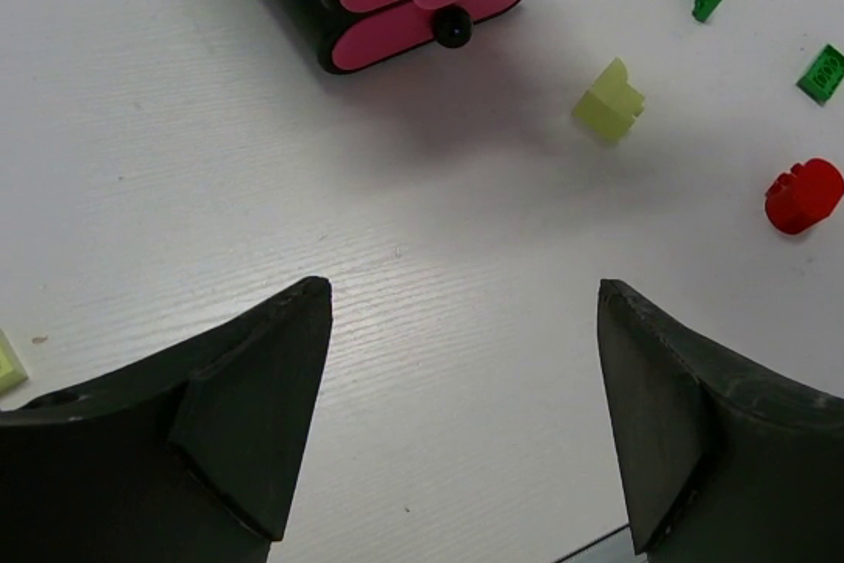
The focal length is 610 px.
Q: Which way does the small red lego at x=802, y=194 travel if it's shoved outward, away from the photo's middle, right or left?
A: right
Q: To move the pale yellow lego at x=610, y=107 onto the spot of the small red lego at x=802, y=194 by the shortest path, which way does it go in the image, right or left?
A: right
